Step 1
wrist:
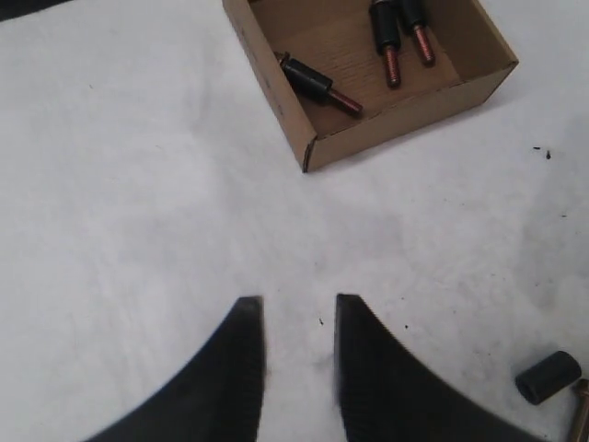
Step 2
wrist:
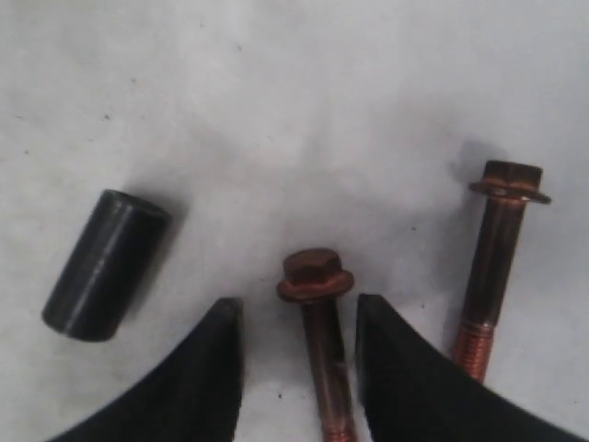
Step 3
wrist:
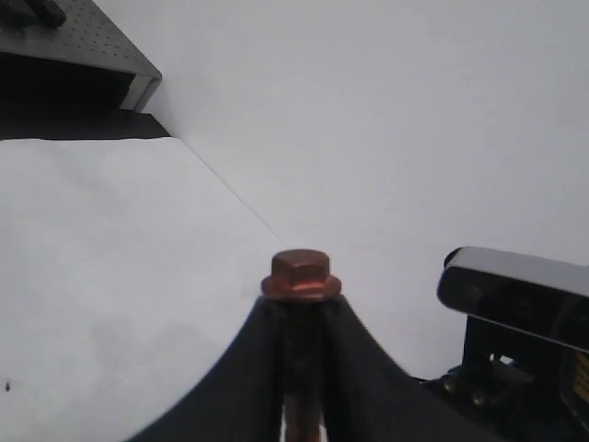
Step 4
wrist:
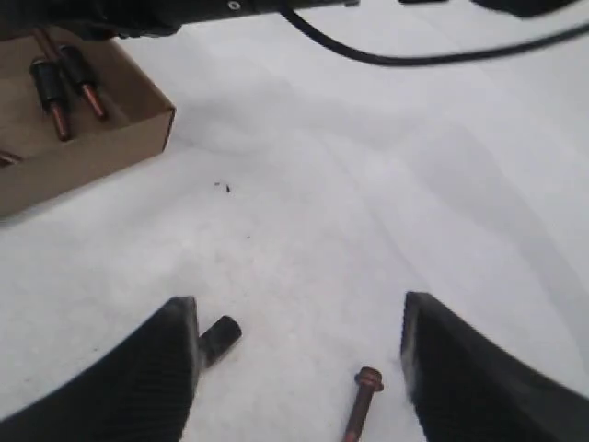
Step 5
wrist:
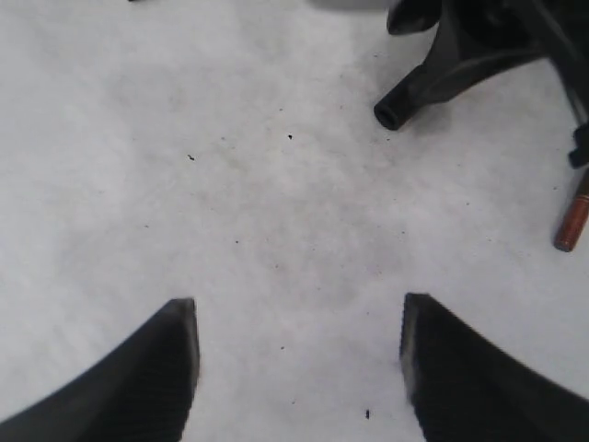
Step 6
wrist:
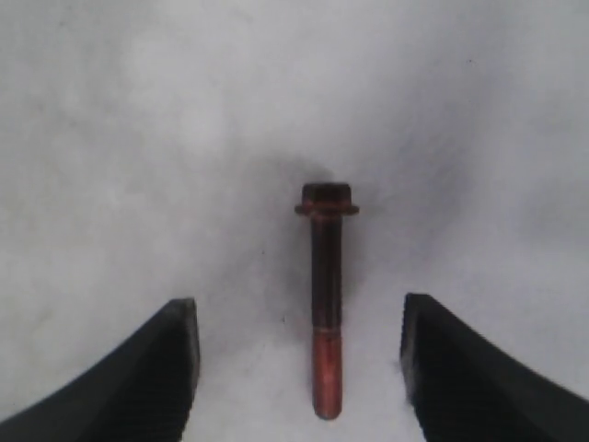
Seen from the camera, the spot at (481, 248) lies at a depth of 17.4 centimeters.
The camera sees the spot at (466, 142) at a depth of 17.6 centimeters.
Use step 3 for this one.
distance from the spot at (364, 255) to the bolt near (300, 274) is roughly 55.6 centimeters
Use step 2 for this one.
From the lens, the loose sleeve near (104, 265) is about 10.4 centimeters away.
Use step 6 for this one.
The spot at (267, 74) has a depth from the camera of 16.2 centimeters.
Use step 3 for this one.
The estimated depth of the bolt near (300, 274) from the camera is 10.8 centimeters.
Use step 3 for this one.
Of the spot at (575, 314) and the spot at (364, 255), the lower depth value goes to the spot at (575, 314).
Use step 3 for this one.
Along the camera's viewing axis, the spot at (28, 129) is 55.3 centimeters out.
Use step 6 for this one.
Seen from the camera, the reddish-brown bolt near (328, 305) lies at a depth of 14.9 centimeters.
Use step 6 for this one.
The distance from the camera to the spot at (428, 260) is 17.0 centimeters.
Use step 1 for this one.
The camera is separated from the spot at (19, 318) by 26.8 centimeters.
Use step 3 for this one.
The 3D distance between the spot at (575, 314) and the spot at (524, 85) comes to 41.5 centimeters.
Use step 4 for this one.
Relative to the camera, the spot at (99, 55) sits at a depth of 33.4 centimeters.
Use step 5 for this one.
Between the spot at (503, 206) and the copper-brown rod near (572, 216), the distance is 3.2 centimeters.
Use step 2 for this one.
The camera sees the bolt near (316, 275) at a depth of 11.5 centimeters.
